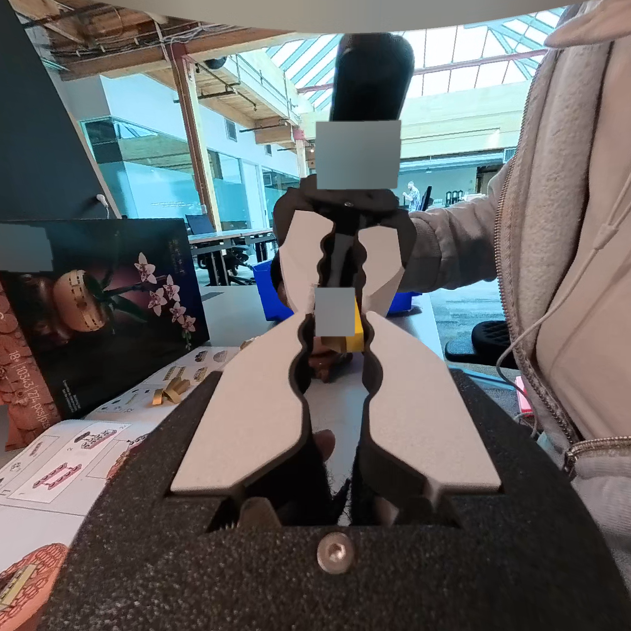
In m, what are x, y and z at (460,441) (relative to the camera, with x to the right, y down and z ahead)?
(0.033, 0.029, 0.067)

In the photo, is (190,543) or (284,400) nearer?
(190,543)

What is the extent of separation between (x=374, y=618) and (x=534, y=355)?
217 millimetres

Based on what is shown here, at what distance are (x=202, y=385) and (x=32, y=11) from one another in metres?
5.95

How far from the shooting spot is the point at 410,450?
2.61 inches

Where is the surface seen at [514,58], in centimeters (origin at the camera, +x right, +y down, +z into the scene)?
(306.4, -389.1, 486.0)

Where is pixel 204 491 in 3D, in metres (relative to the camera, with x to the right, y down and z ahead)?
(-0.022, 0.036, 0.062)

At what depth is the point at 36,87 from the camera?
1.558 feet

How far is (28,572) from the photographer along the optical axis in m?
0.17

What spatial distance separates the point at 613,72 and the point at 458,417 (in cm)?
21.2

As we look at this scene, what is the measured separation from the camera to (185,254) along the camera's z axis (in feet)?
1.57

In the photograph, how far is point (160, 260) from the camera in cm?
43.3

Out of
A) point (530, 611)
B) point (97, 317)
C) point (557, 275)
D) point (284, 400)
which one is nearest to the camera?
point (530, 611)

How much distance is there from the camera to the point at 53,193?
0.45m

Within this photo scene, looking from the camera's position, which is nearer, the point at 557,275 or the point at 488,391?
the point at 557,275

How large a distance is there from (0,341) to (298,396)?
1.035ft

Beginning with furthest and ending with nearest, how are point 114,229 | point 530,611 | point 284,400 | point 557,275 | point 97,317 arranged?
1. point 114,229
2. point 97,317
3. point 557,275
4. point 284,400
5. point 530,611

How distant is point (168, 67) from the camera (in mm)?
4584

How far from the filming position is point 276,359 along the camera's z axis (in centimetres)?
9.8

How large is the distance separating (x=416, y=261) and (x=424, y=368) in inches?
10.53

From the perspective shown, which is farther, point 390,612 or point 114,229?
point 114,229

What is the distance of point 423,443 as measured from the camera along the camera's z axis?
0.221ft

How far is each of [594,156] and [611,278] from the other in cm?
7.6
